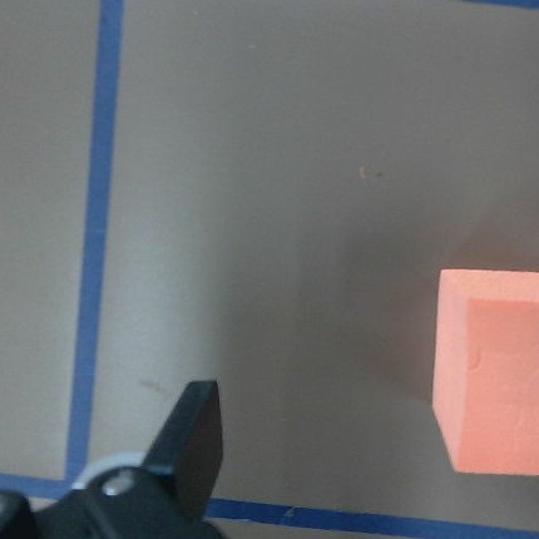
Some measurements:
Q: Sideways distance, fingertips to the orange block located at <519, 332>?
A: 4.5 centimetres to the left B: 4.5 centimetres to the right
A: B
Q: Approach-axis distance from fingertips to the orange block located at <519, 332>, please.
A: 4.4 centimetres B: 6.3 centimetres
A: A
